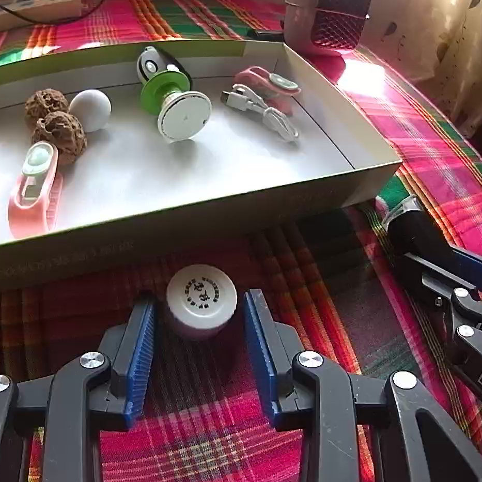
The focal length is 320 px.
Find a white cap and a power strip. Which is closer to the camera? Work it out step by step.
White cap: pixel (200, 292), depth: about 11.6 cm
Power strip: pixel (62, 3), depth: about 29.4 cm
Comparison: 11.6 < 29.4
Closer to the camera: white cap
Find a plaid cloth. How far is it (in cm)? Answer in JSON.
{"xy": [326, 282], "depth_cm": 14.8}
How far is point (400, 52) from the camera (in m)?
0.57
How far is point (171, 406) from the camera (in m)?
0.11
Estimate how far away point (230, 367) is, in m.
0.12
